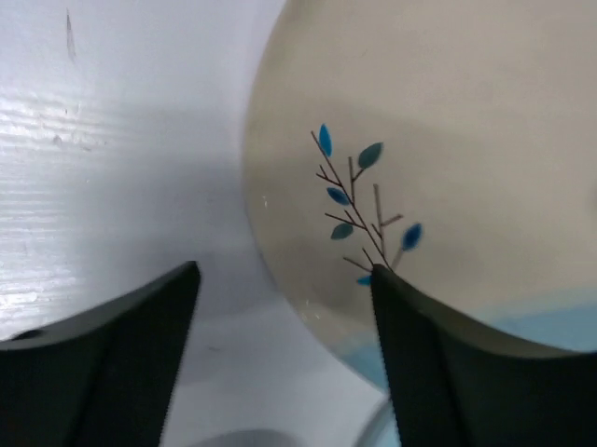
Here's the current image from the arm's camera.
The estimated depth of the plate near (429,130) from the camera is 0.22 meters.
The range from the camera to the point at (465,344) is 0.07 meters.
The estimated depth of the point at (225,313) from the camera is 0.18 meters.
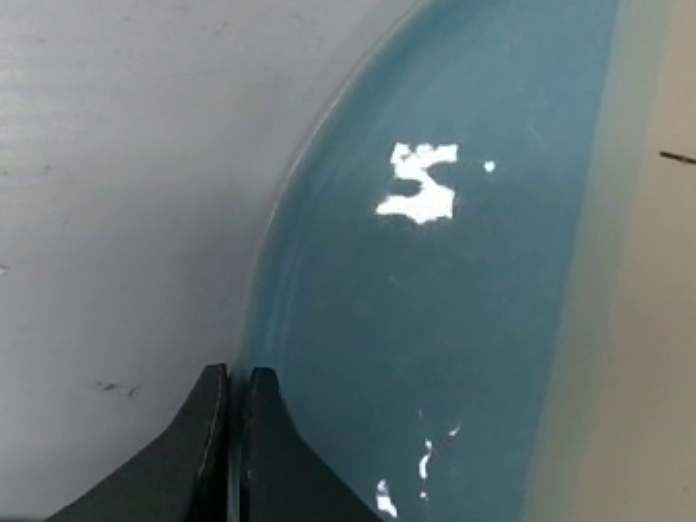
The estimated depth of the point at (653,168) from the camera is 0.16 meters.
The range from the camera to the point at (1,15) is 0.14 meters.
The estimated depth of the sprig plate near (612,263) from the camera is 0.16 meters.
